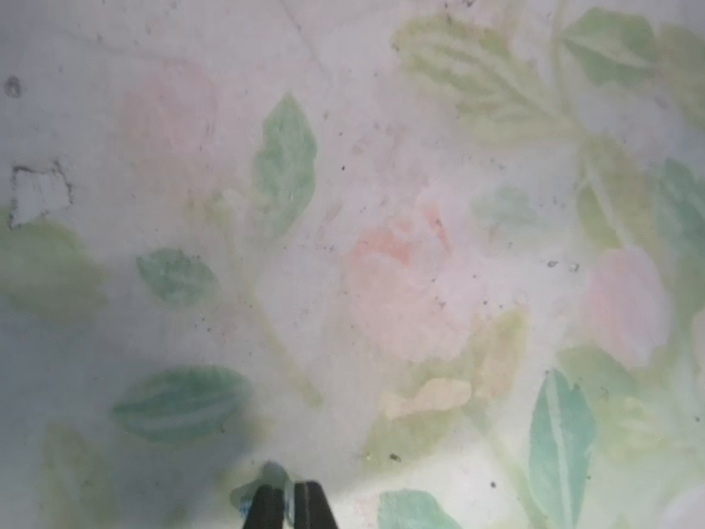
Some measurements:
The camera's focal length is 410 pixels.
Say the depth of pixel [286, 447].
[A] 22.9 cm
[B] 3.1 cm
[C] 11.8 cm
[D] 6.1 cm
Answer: C
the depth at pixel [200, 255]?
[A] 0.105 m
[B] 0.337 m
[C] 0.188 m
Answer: A
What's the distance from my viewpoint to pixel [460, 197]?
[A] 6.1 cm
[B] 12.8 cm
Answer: B
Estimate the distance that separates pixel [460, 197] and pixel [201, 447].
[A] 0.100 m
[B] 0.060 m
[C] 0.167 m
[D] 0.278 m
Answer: A
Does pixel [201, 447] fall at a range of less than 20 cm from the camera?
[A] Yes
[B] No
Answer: A
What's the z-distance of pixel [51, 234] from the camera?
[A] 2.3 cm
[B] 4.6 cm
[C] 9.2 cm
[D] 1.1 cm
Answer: C
